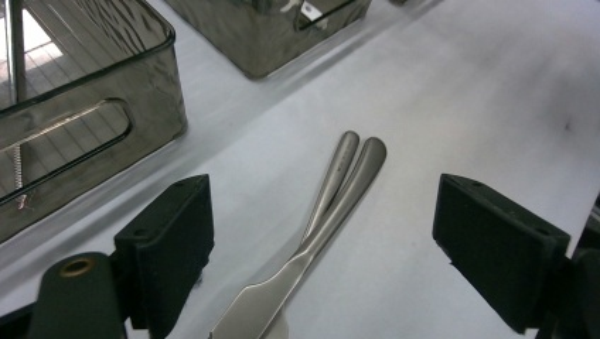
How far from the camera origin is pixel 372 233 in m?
0.197

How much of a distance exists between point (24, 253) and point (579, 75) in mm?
487

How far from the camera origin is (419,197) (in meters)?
0.216

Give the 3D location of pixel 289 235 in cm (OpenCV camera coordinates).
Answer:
(-0.6, 4.0, 18.6)

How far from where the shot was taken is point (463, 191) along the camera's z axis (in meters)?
0.083

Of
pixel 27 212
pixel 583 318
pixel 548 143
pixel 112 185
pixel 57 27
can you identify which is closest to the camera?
pixel 583 318

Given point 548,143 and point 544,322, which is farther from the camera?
point 548,143

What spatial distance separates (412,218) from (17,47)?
0.947ft

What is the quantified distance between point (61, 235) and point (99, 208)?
0.021m

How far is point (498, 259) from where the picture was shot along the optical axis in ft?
0.239

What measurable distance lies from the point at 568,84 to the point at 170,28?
1.233 ft

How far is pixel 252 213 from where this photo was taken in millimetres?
188

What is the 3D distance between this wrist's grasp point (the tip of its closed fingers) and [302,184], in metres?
0.090

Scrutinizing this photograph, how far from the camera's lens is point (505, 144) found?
0.255m

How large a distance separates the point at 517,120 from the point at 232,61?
251mm

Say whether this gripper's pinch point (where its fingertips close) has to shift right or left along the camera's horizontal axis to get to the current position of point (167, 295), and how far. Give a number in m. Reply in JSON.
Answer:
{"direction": "left", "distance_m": 0.040}

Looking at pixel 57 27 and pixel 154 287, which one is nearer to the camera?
pixel 154 287

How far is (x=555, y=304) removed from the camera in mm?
64

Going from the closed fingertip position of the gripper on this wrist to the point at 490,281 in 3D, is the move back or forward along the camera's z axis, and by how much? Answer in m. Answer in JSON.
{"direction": "back", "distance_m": 0.037}

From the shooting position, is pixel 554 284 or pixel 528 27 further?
pixel 528 27

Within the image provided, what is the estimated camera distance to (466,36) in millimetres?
314

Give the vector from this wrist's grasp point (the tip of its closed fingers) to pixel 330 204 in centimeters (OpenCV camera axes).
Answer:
(1.0, 1.4, 8.3)

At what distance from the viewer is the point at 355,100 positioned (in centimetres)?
24.5

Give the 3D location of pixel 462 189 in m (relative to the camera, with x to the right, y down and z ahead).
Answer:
(0.044, 0.005, 0.083)

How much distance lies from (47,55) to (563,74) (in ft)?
1.513

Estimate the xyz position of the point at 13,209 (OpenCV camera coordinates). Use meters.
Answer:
(-0.133, 0.018, 0.142)

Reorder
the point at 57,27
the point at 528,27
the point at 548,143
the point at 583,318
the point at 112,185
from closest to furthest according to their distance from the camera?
the point at 583,318
the point at 112,185
the point at 57,27
the point at 548,143
the point at 528,27
